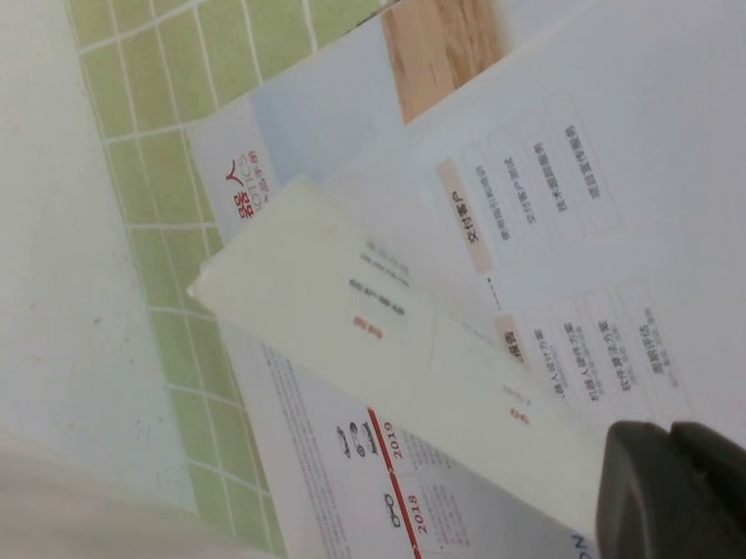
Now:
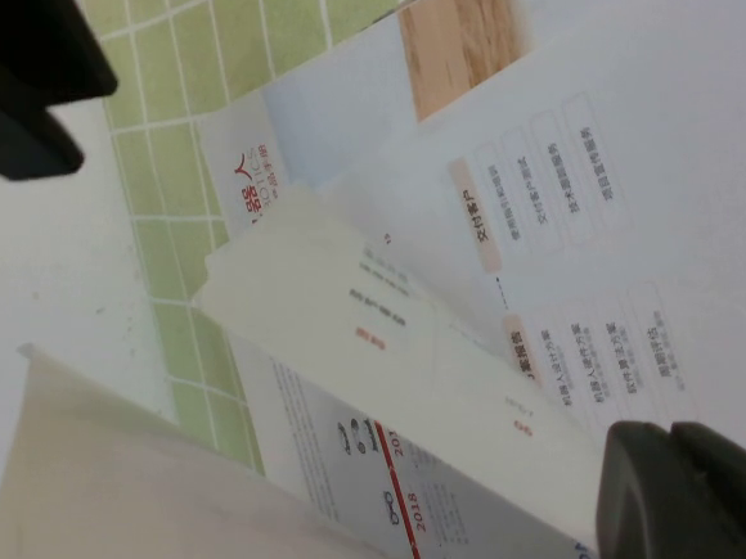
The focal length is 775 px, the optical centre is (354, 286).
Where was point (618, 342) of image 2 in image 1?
[610, 340]
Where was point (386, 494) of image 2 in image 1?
[386, 496]
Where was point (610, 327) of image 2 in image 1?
[602, 325]
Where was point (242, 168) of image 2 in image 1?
[233, 175]
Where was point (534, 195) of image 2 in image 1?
[522, 195]
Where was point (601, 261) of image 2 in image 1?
[590, 259]
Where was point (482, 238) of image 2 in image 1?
[473, 239]
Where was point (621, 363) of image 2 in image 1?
[615, 360]
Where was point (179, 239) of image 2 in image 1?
[173, 247]
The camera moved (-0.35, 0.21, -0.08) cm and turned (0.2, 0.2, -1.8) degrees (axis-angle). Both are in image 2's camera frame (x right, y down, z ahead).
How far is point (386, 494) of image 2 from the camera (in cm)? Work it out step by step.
Match in image 1: (386, 496)
Lens distortion: small
With the camera's turn undone = (386, 496) rotated by (-0.2, -0.2, 1.8) degrees = (377, 500)
Disparity in x = 377 − 386 = -9 px, too small to triangulate
Depth by eye ≈ 30.6 cm
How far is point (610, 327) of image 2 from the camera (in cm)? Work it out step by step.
Match in image 1: (602, 325)
Lens distortion: small
With the camera's turn undone = (602, 325) rotated by (-0.2, -0.2, 1.8) degrees = (598, 335)
Disparity in x = 598 − 610 = -12 px
Pixels from centre = 598 − 354 = 244 px
Depth = (focal length × move right − pixels from centre × move ahead) / disparity = (775 × (-0.35) − 244 × (-0.08)) / (-12) = (-271.25 − (-19.52)) / (-12) = -251.73 / (-12) = 21.0 cm
